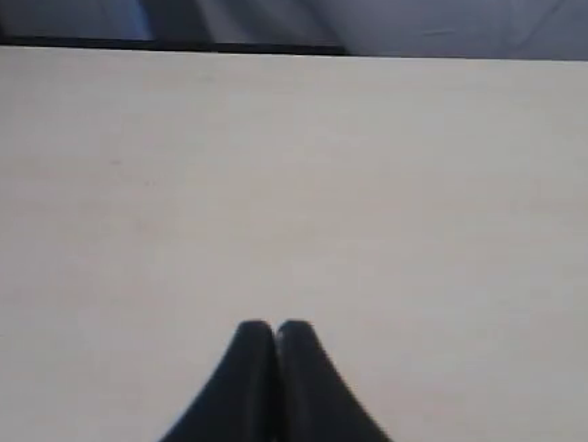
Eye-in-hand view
range to point [443, 408] ... 34.2 centimeters
depth at point [183, 134] ... 50.5 centimeters
estimated 3D distance, point [378, 262] to point [250, 287] ... 8.0 centimeters
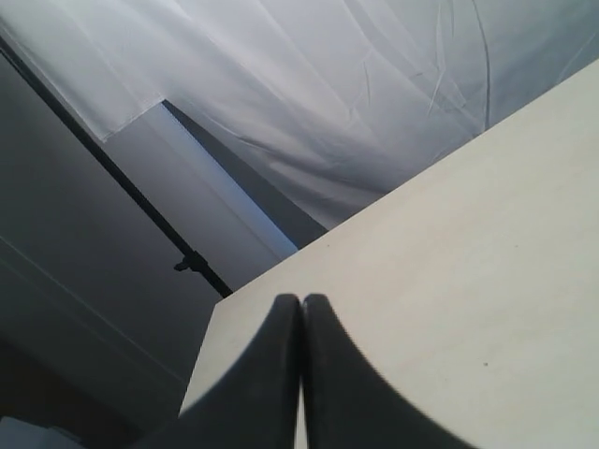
range to point [377, 360] ... 44.3 centimeters
depth at point [86, 206] ... 106.4 centimeters
estimated 3D distance, point [367, 280] to point [393, 97] ... 37.1 centimeters
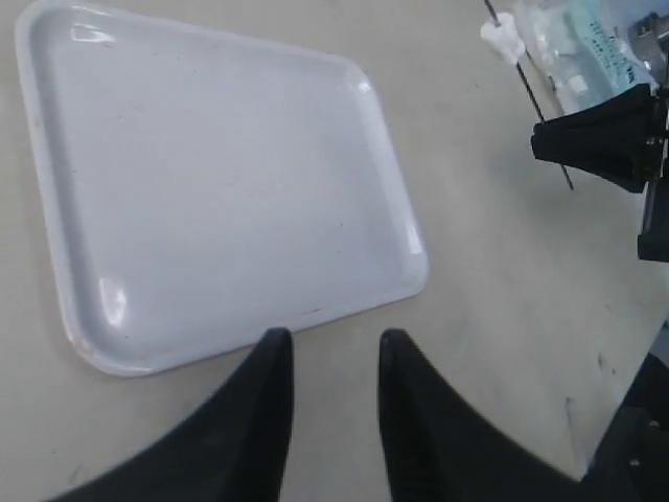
range to point [81, 174] ... 24.9 centimeters
depth at point [524, 233] ... 54.0 centimeters
estimated 3D distance, point [524, 233] to point [125, 270] ... 41.7 centimeters
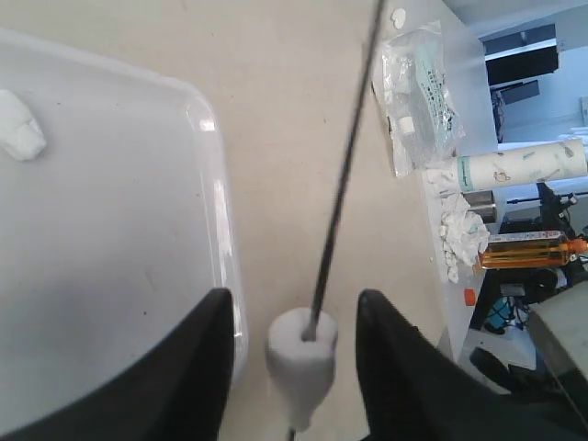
range to point [263, 258] ... 35.1 centimeters
depth at point [388, 112] ... 66.2 centimeters
estimated 3D distance, point [263, 258] to point [272, 27] ... 21.9 centimeters
